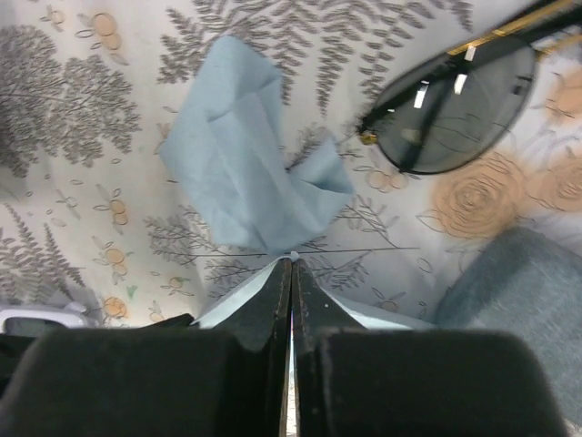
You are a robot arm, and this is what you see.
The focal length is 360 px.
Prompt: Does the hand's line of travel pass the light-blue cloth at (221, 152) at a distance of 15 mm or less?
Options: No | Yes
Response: No

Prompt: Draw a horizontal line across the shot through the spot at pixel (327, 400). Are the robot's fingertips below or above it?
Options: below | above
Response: above

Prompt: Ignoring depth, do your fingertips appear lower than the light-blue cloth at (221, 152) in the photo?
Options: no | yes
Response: yes

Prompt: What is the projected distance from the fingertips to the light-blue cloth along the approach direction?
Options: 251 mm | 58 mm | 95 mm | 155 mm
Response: 58 mm

